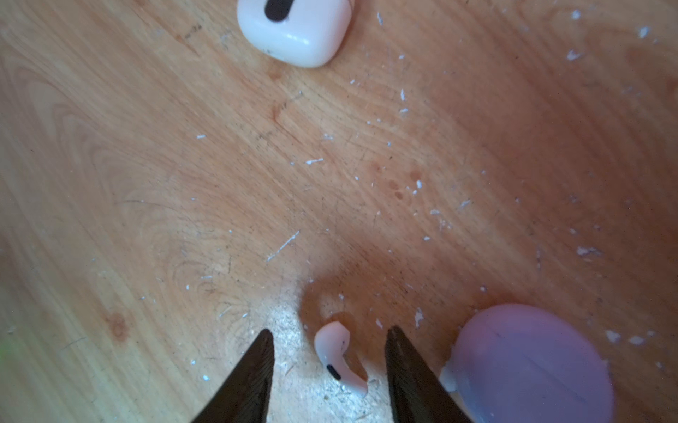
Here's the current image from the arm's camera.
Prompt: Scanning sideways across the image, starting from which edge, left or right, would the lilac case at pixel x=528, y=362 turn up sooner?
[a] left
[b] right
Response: [b] right

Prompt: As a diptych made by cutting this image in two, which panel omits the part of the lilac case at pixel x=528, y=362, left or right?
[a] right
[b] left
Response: [b] left

